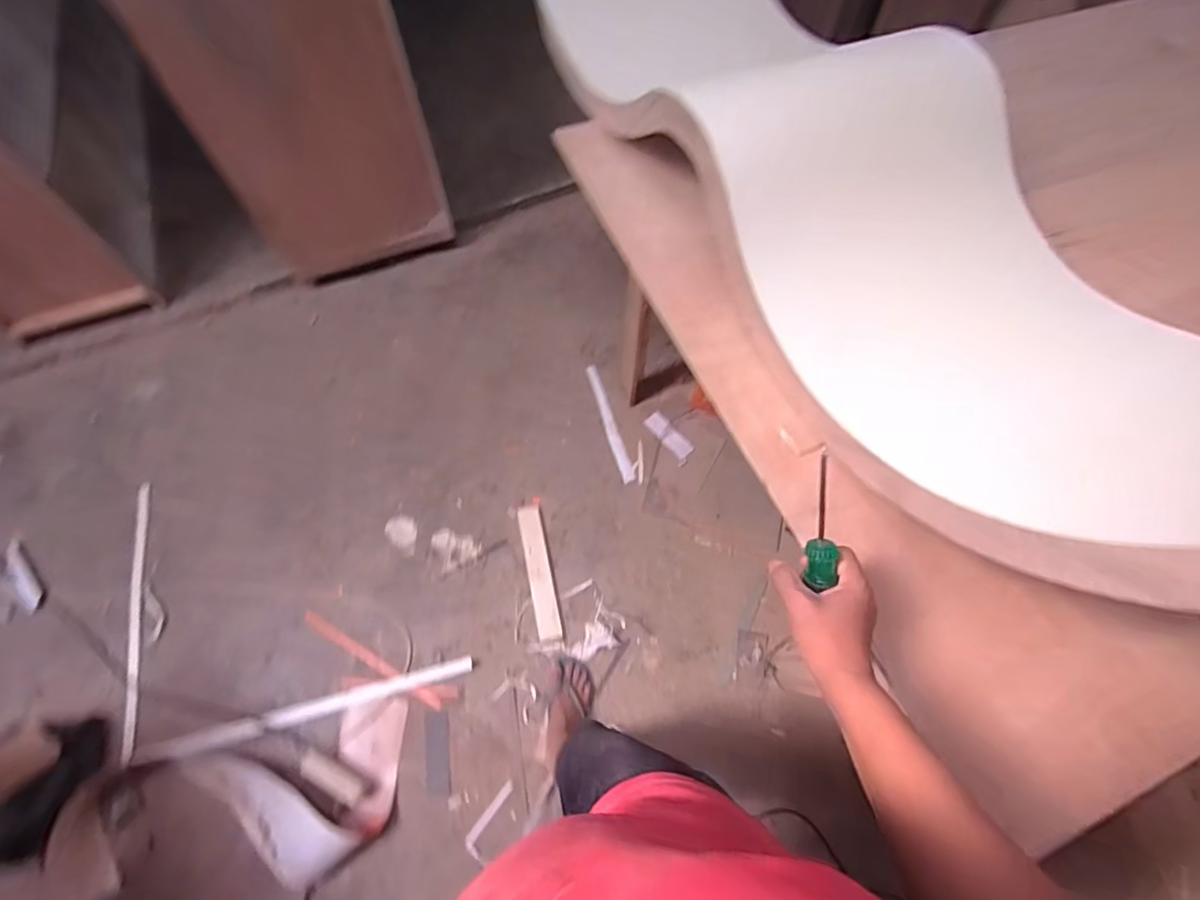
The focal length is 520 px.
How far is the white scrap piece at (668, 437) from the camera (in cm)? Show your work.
Opposite edges: (649, 416), (688, 456)
Real span ≈ 18.1 cm
Span in the image = √((688 - 649)² + (456 - 416)²) = 56 px
Distance = focal length · real span / span in the image = 520 · 18.1 / 56 = 168.1 cm
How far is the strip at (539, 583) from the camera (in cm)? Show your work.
Opposite edges: (527, 503), (553, 645)
Real span ≈ 40.7 cm
Span in the image = √((553 - 527)² + (645 - 503)²) = 144 px
Distance = focal length · real span / span in the image = 520 · 40.7 / 144 = 147.0 cm
